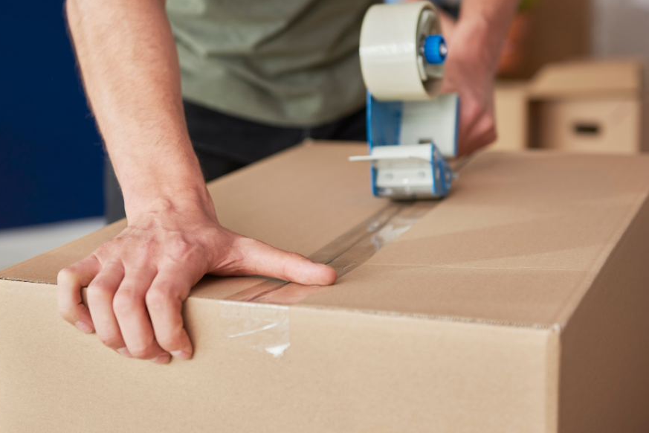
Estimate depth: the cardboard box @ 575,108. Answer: 2.17 m.
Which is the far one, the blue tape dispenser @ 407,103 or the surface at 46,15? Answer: The surface at 46,15.
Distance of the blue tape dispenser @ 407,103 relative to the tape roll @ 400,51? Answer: 0.13 m.
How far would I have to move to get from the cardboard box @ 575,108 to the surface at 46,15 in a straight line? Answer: 1.47 m.
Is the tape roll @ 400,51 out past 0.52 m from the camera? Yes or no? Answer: Yes.
